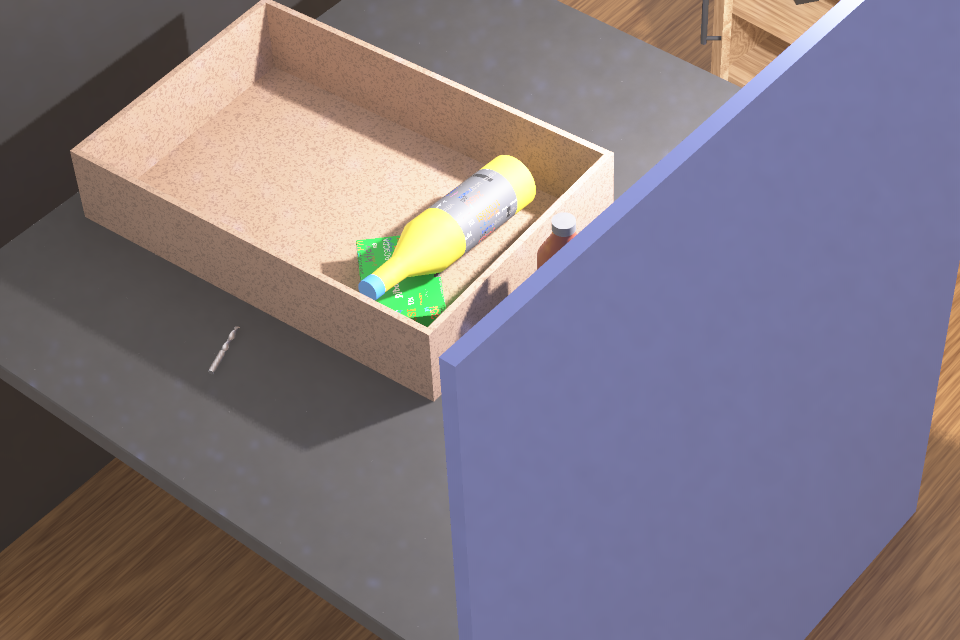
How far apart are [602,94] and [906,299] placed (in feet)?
1.73

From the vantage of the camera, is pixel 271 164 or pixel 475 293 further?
pixel 271 164

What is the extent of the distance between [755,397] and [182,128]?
3.046 ft

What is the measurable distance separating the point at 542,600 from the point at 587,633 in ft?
0.56

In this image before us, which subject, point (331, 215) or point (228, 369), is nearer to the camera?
point (228, 369)

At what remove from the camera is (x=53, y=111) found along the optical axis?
3035 millimetres

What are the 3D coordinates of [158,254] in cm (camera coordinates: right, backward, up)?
(-43.1, -286.6, 8.8)

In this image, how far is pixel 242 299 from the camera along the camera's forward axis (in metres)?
2.80

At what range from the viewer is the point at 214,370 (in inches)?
106.69

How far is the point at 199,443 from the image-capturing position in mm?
2633

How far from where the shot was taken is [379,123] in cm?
303.7

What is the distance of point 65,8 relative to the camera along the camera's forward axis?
295.9 cm

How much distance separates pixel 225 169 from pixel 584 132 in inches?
19.91

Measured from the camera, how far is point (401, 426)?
2.64 meters

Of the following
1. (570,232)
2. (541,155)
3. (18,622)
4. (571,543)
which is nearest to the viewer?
(571,543)

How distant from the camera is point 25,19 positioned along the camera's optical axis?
2907mm

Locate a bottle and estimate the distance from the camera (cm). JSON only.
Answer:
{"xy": [455, 224], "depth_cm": 273.3}

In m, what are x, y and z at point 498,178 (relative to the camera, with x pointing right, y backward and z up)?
(0.024, -2.799, 0.185)
